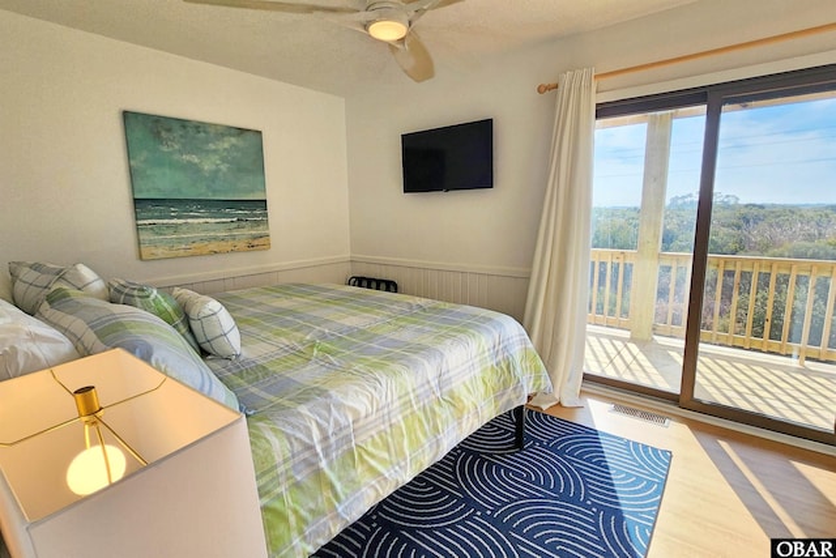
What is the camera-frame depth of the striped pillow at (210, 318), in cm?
162.6
